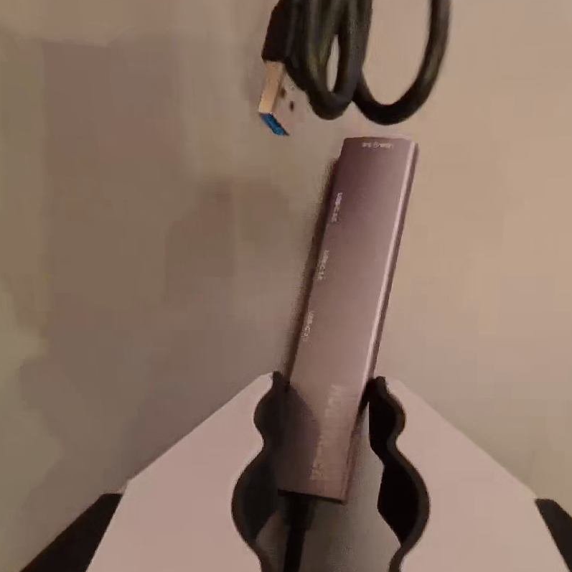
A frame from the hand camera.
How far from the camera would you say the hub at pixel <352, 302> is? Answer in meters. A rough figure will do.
That's 0.16 meters.
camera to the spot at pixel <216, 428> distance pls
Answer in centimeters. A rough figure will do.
Somewhere near 11 centimeters.
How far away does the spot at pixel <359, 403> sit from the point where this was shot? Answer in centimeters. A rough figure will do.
About 14 centimeters from the camera.
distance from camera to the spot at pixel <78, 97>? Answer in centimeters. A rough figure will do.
Its depth is about 19 centimeters.
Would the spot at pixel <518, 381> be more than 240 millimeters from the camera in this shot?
no
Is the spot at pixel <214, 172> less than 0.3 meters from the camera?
yes
